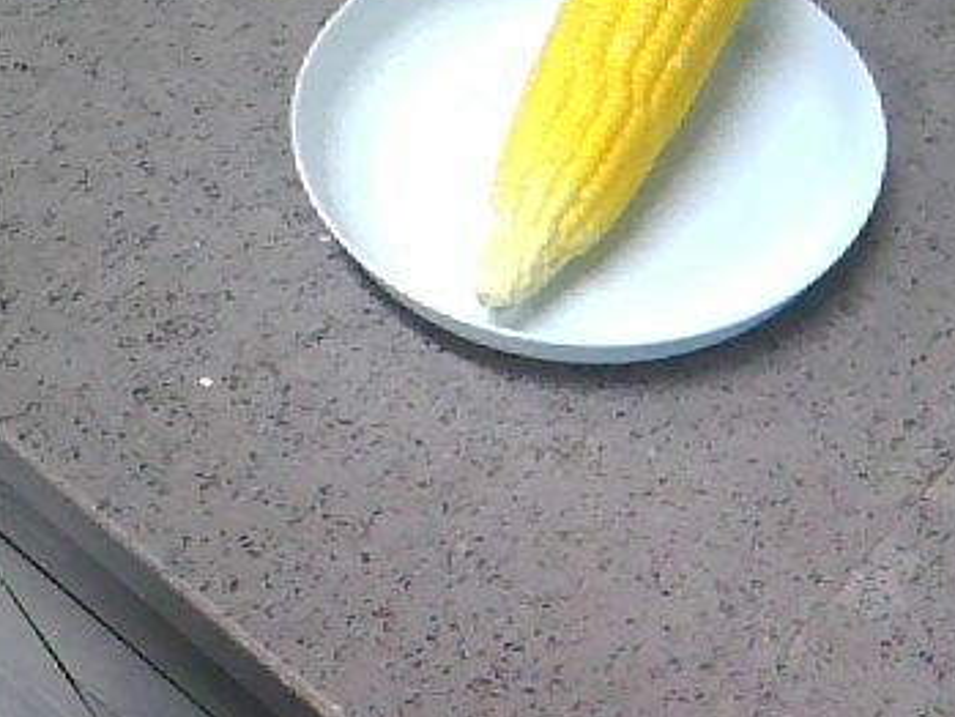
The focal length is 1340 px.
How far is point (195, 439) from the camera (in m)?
0.381
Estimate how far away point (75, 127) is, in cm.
43.8
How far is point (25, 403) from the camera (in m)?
0.384
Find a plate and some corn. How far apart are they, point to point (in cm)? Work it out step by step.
Plate: pixel (764, 184), depth ≈ 43.7 cm
Corn: pixel (655, 4), depth ≈ 40.2 cm
Gap in the image plane ≈ 5.8 cm
Depth gap = 43.7 − 40.2 = 3.5 cm
Distance = √(gap in the image plane² + depth gap²) = √(5.8² + 3.5²) = 6.8 cm
